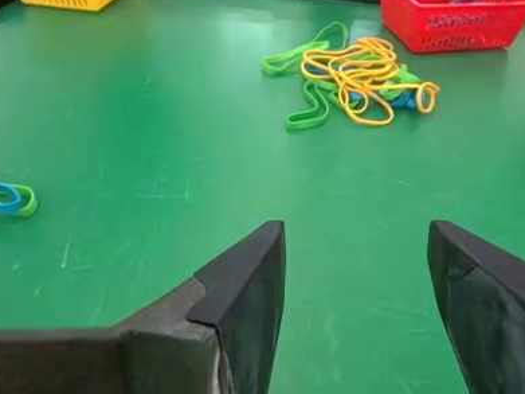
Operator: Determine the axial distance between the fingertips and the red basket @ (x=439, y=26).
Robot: 369 mm.
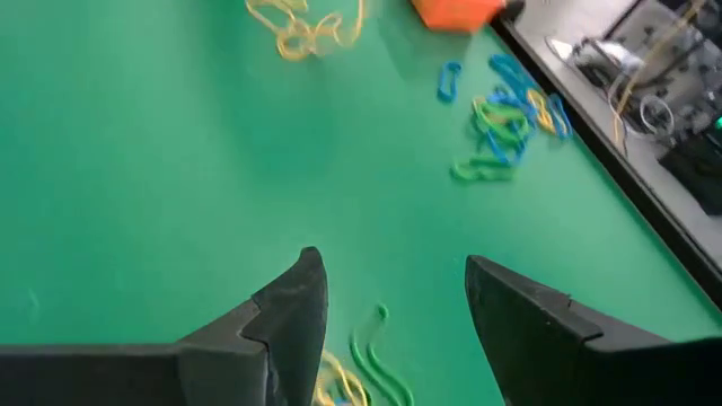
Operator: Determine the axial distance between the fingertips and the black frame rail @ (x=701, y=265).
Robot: 244 mm.
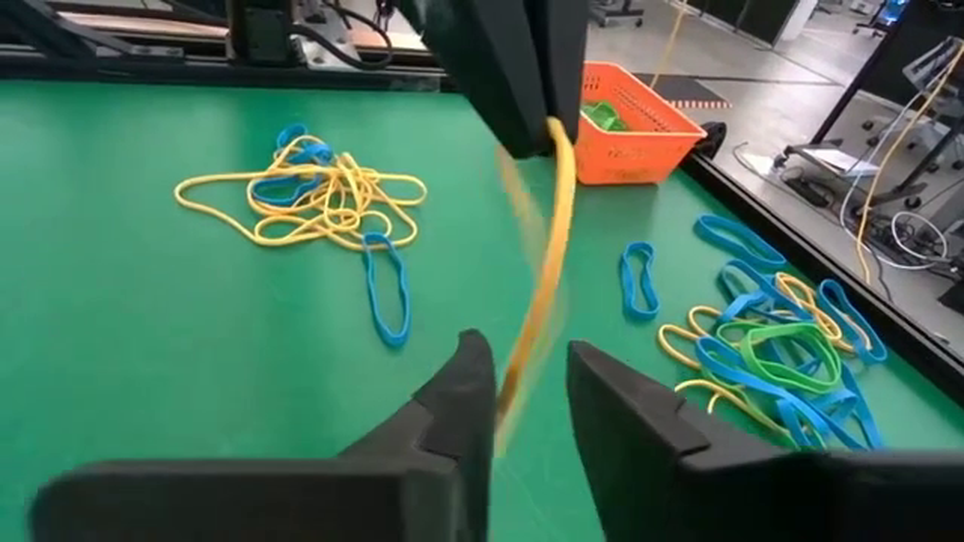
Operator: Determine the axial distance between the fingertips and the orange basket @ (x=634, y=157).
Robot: 315 mm.
